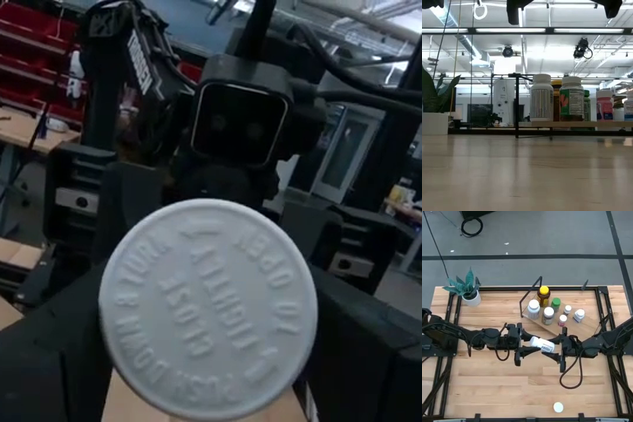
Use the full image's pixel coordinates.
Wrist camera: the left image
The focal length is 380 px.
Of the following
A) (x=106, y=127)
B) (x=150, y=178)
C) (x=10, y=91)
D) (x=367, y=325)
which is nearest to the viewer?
(x=367, y=325)

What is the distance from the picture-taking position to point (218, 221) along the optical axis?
0.256 feet

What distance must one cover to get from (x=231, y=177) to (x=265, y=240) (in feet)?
0.42

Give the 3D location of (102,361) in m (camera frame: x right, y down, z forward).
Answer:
(-0.024, 0.033, 0.080)

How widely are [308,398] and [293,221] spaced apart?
45.3 centimetres

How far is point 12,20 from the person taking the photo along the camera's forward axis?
11.259 feet

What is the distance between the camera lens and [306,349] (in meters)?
0.08

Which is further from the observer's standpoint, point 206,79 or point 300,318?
point 206,79

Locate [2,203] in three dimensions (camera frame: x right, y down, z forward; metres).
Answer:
(-1.273, -0.047, 2.203)

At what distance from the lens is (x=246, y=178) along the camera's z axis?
0.676 ft

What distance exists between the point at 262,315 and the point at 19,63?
412.7cm

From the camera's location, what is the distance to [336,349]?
8.1 cm

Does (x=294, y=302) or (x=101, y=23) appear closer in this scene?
(x=294, y=302)

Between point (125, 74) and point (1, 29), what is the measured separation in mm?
3801

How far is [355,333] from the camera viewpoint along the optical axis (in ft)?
0.24

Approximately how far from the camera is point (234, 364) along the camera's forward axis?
0.240 ft

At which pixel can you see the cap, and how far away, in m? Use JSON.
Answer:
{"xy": [206, 311], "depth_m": 0.074}

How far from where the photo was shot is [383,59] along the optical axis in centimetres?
494.2
